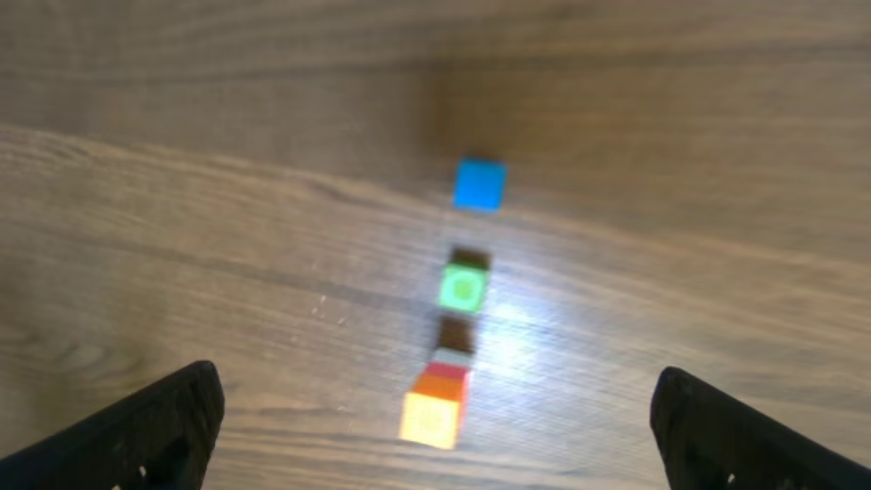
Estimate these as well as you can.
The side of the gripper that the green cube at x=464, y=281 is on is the right.
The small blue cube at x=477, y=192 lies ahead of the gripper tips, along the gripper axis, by 6.8 in.
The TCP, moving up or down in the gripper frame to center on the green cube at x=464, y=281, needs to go 2.6 in down.
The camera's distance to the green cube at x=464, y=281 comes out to 10.4 in.
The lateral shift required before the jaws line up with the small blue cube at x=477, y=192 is 0.8 in right.
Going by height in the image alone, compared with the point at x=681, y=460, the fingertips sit higher.
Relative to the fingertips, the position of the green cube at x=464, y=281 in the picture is higher.
